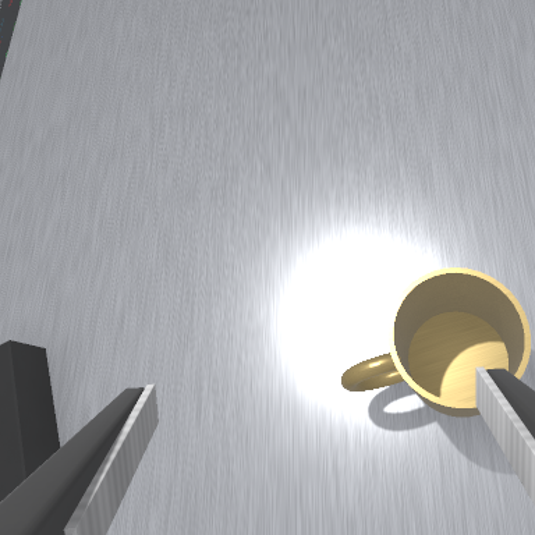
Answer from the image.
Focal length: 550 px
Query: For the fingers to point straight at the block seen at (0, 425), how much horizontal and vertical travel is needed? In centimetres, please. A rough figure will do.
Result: Left 22 cm; down 17 cm.
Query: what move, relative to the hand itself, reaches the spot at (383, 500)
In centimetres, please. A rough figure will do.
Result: Right 5 cm; down 20 cm; forward 22 cm.
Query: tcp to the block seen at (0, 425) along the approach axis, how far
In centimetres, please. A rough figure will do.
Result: 27 cm.
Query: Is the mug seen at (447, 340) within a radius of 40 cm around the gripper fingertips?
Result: Yes.
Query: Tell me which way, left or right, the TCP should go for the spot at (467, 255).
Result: Right.
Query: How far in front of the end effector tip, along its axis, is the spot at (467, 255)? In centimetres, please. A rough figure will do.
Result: 29 cm.
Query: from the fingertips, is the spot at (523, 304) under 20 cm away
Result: No.
